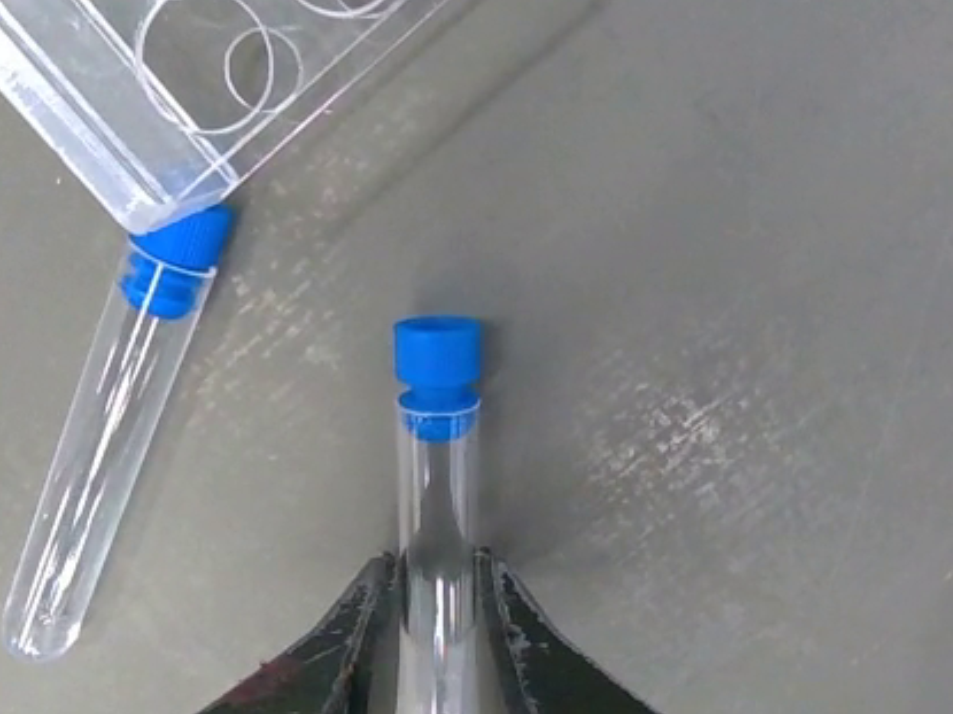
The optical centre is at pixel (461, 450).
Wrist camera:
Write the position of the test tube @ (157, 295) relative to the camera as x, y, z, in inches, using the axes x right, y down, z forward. (-1.7, -0.9, 5.1)
